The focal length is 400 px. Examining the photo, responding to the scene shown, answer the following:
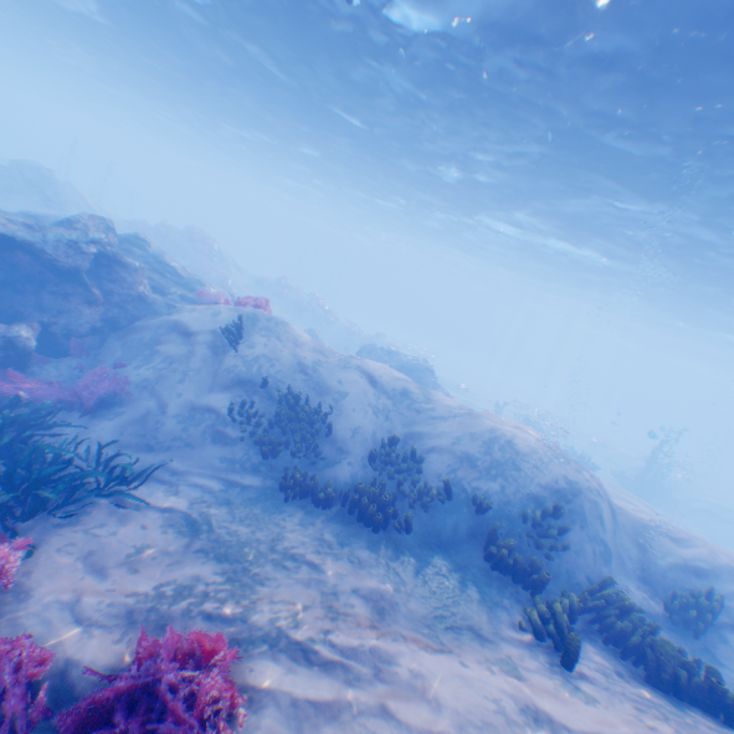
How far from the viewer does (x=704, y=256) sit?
20.0 m

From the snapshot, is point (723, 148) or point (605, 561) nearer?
point (605, 561)

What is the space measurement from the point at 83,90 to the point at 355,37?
1636 inches

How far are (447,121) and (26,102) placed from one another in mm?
90241

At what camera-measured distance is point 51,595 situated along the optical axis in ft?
17.0

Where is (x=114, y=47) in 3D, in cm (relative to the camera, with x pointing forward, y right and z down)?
(2348, -1500, -1896)

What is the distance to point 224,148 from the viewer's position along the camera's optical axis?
4070cm

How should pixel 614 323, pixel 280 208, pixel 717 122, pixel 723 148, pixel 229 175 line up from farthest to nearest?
pixel 280 208 > pixel 229 175 > pixel 614 323 > pixel 723 148 > pixel 717 122

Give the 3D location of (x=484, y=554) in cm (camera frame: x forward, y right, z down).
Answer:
(792, 234, 373)

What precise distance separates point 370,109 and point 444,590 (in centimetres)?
1941

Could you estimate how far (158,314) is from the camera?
12790 mm

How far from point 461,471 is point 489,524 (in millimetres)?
1382

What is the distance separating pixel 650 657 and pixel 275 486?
24.5ft

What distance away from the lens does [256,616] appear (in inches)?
209

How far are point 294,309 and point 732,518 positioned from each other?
36447 millimetres

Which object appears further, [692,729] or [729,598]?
[729,598]

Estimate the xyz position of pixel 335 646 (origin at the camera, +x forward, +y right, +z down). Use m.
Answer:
(5.02, -0.40, 3.55)

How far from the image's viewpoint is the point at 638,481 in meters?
28.9

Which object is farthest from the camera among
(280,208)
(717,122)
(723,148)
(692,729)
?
(280,208)

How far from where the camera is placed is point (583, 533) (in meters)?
8.97

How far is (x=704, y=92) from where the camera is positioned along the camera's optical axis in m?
9.97

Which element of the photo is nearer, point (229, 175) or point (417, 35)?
point (417, 35)

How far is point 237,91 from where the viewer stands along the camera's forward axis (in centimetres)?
2265
